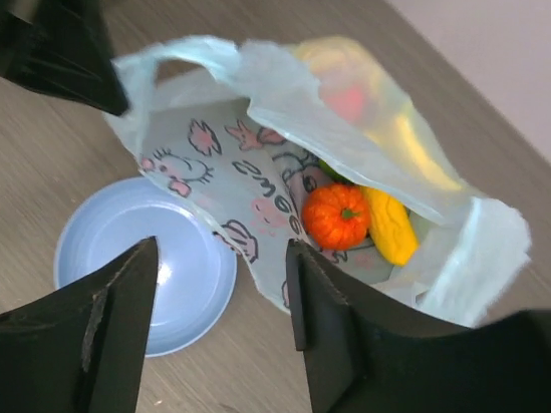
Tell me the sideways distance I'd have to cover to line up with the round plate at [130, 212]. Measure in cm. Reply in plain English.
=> 11.4 cm to the left, more or less.
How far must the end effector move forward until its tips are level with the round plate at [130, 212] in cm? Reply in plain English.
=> The round plate at [130, 212]: 20.0 cm.
